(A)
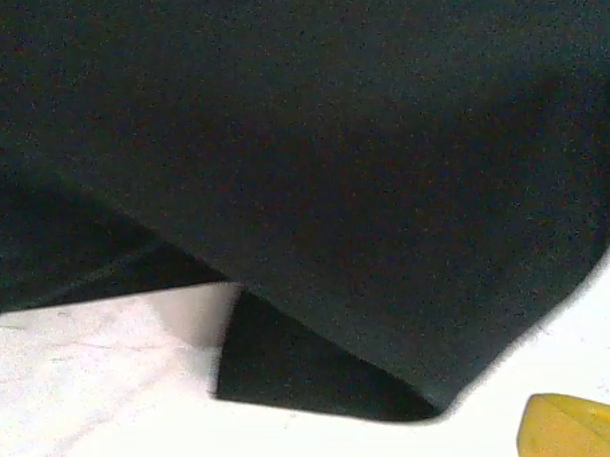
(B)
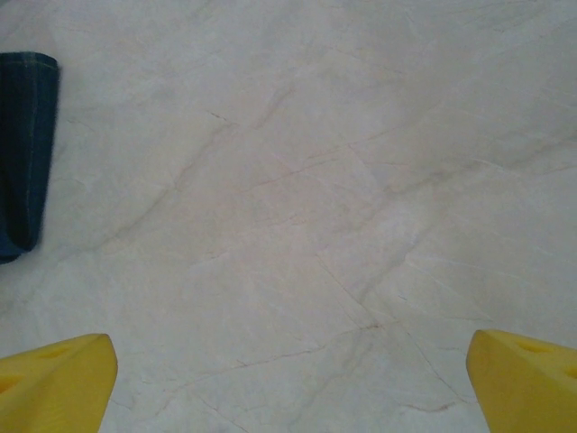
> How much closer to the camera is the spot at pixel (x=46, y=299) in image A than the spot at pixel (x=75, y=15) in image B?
24.6 centimetres
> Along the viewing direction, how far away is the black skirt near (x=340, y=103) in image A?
Approx. 18.6 centimetres
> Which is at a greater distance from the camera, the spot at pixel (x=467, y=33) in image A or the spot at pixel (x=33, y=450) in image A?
The spot at pixel (x=467, y=33) in image A
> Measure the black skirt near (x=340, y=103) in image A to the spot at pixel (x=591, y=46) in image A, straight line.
Approx. 13.0 centimetres
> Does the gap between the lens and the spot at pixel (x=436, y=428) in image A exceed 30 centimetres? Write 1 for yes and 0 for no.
0
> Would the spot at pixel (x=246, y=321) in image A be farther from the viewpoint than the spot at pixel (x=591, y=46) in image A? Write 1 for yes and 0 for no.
0
